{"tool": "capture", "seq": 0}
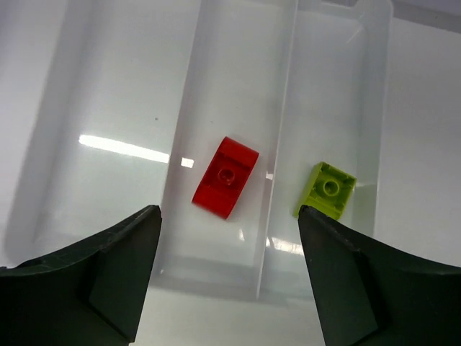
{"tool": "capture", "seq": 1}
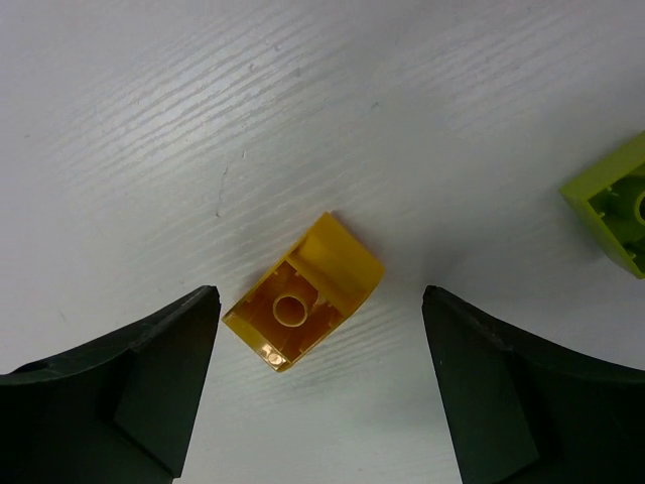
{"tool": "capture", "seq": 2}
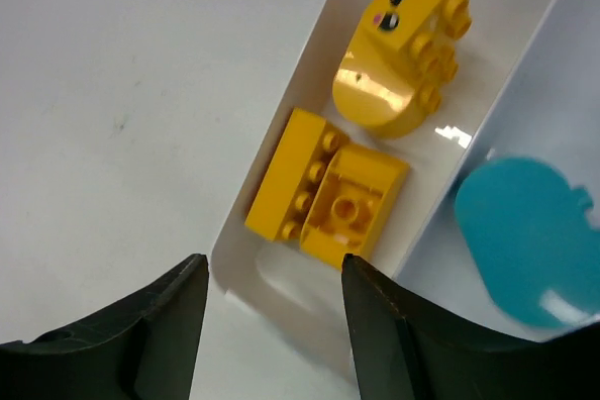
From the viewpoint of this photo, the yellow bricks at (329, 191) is 0.190 m away.
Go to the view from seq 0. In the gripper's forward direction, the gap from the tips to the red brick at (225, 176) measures 0.060 m.
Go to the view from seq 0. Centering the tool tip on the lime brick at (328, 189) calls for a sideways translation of 0.079 m right.
